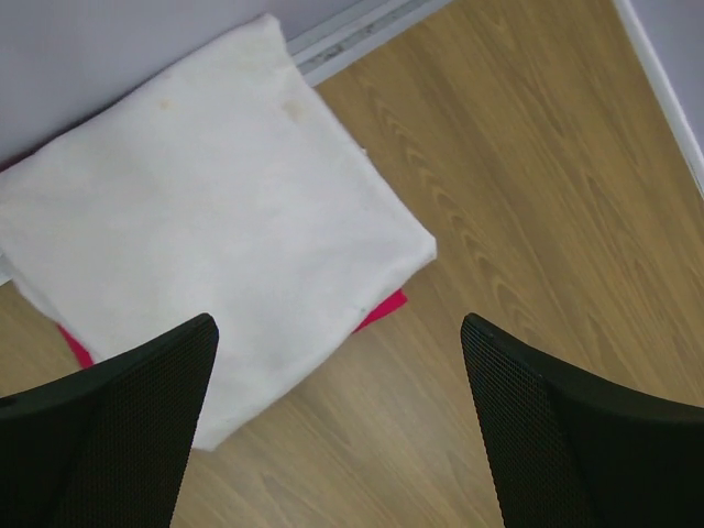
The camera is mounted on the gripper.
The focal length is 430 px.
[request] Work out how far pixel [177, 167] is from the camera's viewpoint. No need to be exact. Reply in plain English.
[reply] The depth of pixel [177, 167] is 31 cm.
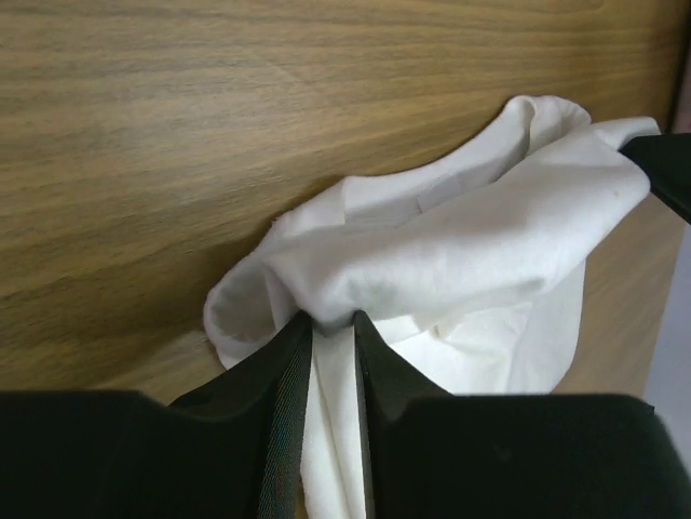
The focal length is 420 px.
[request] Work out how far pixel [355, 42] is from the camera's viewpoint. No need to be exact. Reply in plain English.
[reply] The depth of pixel [355, 42] is 16 cm.
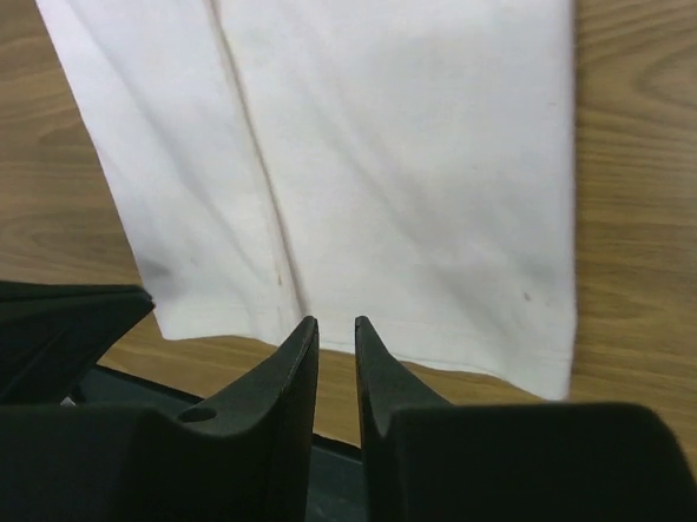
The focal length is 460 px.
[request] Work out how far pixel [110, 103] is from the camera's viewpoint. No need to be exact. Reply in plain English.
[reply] The depth of pixel [110, 103] is 24 cm.
